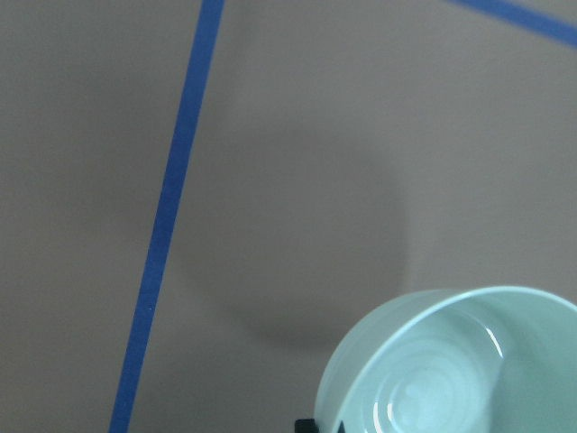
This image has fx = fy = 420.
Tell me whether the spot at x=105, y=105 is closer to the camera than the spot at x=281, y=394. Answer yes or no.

Yes

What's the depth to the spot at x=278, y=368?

The camera is 258 millimetres from the spot at x=278, y=368.

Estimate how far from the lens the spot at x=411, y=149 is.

Depth: 254 millimetres.

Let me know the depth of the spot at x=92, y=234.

The depth is 235 millimetres.

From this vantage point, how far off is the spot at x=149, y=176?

235 millimetres or so.

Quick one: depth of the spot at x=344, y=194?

Close to 254 millimetres.

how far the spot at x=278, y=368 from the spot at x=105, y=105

About 182 millimetres.

